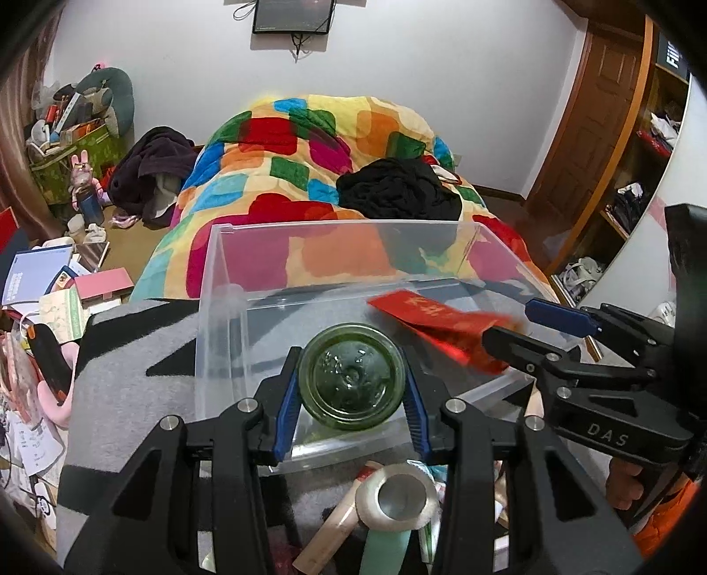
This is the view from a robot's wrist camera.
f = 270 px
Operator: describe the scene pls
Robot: A black gripper holds a round green object over a clear bin with a red packet in it, in a cluttered bedroom with a colourful patchwork cover behind.
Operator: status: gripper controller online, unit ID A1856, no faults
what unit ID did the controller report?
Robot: A1856
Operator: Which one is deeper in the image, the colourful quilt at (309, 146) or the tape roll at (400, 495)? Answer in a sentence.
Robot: The colourful quilt is more distant.
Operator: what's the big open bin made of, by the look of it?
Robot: clear plastic
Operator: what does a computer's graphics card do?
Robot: It renders images and video for output to a display.
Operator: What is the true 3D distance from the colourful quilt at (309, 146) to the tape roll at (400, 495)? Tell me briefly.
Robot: ~28.9 inches
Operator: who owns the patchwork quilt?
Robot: Can't tell who owns it from a photo.
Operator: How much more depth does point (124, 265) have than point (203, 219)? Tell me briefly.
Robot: Looks like 4.5 inches.
